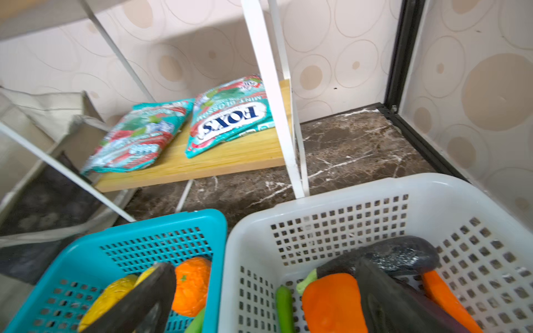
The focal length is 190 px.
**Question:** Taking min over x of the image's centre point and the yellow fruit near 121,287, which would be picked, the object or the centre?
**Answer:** The object

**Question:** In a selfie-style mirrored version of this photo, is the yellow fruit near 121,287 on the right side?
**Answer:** Yes

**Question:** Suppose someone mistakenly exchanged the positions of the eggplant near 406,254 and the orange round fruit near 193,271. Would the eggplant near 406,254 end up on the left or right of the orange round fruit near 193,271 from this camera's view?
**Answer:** Left

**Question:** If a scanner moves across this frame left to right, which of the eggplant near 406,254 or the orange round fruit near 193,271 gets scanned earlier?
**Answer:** The orange round fruit

